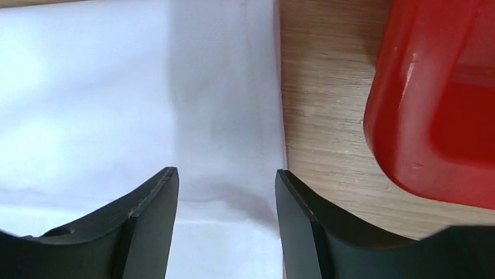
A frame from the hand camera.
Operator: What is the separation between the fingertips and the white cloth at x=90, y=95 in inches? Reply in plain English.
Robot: Right now, the white cloth is 3.5 in from the gripper tips.
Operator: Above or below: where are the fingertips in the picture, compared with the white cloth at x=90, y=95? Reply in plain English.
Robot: The fingertips appear below the white cloth at x=90, y=95 in the picture.
